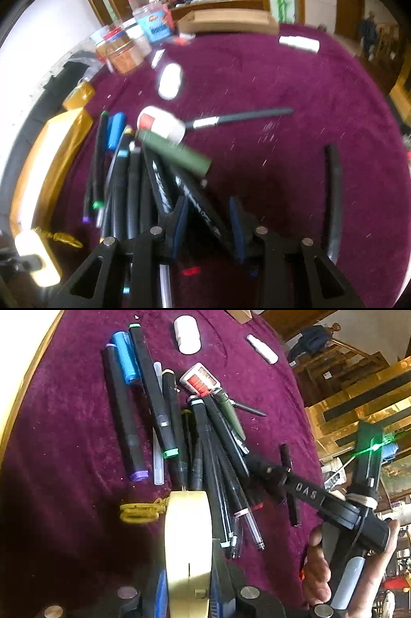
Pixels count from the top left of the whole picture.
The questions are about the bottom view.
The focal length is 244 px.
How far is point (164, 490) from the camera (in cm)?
22.0
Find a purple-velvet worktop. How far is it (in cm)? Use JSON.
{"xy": [74, 390], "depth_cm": 18.7}
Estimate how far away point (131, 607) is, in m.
0.074
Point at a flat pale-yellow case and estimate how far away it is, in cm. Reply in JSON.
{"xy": [189, 552], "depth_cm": 9.7}
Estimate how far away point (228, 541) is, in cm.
23.1
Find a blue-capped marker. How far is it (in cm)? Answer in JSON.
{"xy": [126, 358], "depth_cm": 22.2}
